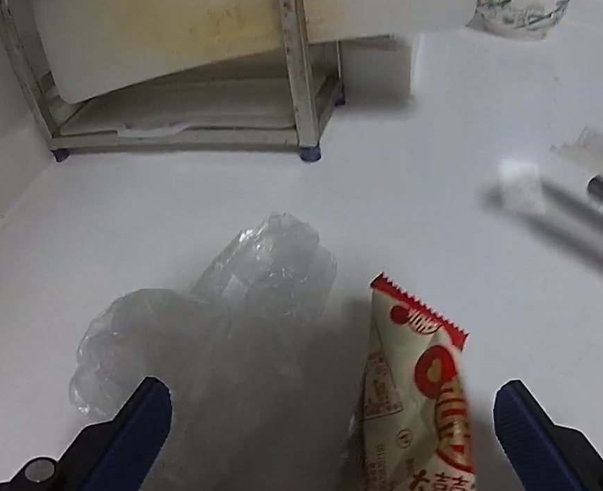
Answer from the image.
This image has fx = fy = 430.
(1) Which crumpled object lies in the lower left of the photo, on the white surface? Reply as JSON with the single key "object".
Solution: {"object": "clear plastic bag"}
(2) what depth is the point at (489, 357) at
Solution: The depth is 14.6 centimetres.
(3) Let me know the depth of the red-and-cream snack wrapper near (404, 482).
Solution: Estimated at 9.8 centimetres.
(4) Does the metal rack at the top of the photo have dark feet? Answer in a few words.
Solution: Yes, it has dark feet.
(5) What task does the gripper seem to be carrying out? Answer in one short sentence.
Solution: It seems to be reaching down to pick up the red-and-cream packet.
